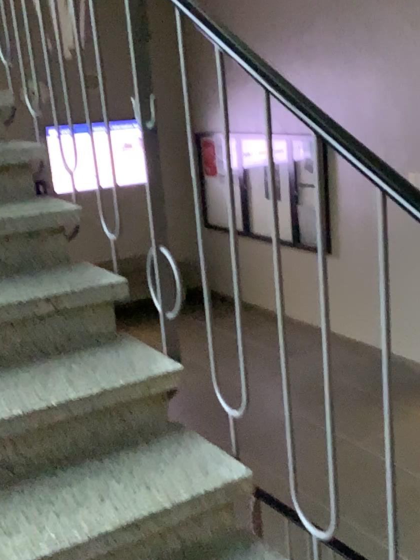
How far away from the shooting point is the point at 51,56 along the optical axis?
2.39m

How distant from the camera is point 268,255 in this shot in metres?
1.52

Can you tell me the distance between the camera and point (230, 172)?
1.57 m

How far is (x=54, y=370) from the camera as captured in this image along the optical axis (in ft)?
6.40

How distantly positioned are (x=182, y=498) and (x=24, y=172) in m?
1.28

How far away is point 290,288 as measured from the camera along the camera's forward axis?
1.49m

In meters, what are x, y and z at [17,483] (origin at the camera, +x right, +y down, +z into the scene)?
(-0.41, 0.44, 1.73)

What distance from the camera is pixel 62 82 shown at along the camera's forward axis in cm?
235

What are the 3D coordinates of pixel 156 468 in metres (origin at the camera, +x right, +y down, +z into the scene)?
(-0.12, 0.42, 1.76)

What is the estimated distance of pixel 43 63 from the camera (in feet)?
7.91

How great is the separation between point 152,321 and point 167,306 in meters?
0.22

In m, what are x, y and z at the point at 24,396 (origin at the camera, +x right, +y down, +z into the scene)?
(-0.41, 0.26, 1.79)

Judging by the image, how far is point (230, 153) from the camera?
5.13ft

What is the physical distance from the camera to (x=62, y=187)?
2124 mm
